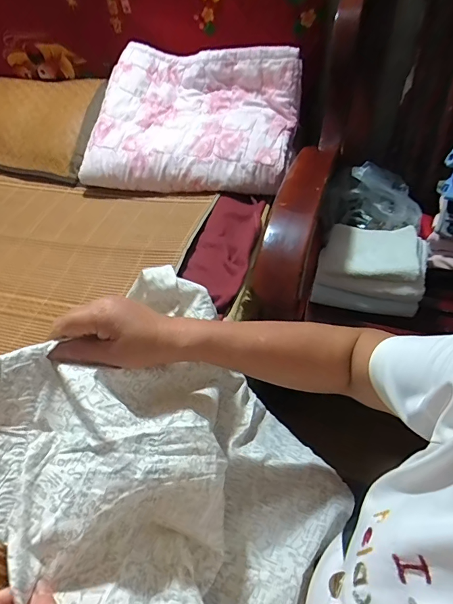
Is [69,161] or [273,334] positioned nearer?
[273,334]

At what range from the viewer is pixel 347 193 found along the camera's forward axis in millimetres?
896

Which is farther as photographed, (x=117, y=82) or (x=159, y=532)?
(x=117, y=82)

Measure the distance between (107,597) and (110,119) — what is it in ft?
2.780

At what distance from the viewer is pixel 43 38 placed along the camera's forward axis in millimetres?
1039

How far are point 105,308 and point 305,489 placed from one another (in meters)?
0.330

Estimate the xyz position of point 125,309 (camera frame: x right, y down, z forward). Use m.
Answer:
(-0.103, 0.007, 0.403)

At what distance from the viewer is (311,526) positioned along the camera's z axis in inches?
17.99

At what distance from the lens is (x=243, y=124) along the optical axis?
0.841 m

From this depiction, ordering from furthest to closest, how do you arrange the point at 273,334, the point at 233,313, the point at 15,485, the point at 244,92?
1. the point at 244,92
2. the point at 233,313
3. the point at 273,334
4. the point at 15,485

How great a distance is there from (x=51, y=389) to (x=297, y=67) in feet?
2.616

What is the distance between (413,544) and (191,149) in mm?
757

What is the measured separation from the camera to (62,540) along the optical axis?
33.4 centimetres

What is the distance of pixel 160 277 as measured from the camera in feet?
1.694

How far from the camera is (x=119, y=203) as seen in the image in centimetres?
86.9

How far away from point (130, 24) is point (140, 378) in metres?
0.916

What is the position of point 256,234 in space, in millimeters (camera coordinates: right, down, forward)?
(54, -122, 718)

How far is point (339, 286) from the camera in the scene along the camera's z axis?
0.746 m

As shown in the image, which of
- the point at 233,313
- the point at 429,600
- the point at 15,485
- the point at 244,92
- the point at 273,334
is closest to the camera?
the point at 429,600

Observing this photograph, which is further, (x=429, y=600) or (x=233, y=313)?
(x=233, y=313)

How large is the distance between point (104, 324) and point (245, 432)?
0.936 ft

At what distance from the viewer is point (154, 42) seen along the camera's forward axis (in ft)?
3.127

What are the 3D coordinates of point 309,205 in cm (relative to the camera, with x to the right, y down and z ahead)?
(13.2, -15.5, 63.3)
